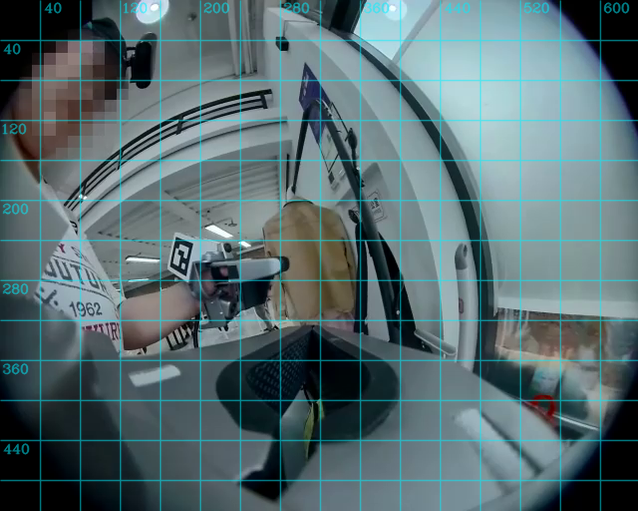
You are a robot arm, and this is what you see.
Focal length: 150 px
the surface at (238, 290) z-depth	0.25 metres
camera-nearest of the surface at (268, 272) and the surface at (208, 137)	The surface at (268, 272)
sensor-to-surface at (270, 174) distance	2.52 metres
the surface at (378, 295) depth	0.76 metres
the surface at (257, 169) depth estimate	2.25 metres
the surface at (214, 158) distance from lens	1.34 metres
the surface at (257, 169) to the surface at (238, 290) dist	2.64 metres
